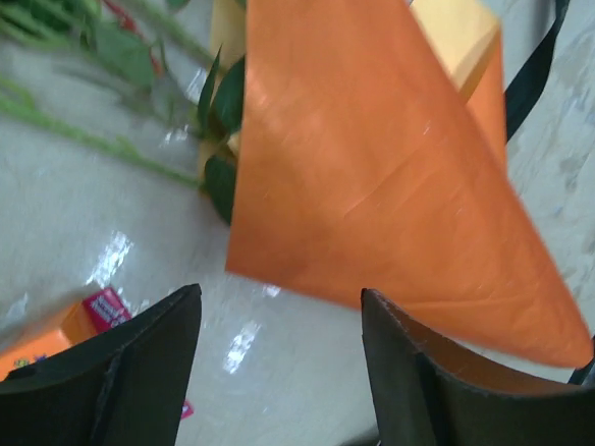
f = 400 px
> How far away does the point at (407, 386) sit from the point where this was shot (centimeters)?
8.7 centimeters.
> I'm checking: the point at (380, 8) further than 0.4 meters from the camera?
No.
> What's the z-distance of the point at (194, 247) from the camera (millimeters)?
242 millimeters.
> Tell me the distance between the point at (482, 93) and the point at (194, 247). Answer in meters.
0.209 meters.
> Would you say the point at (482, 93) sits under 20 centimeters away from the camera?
No.
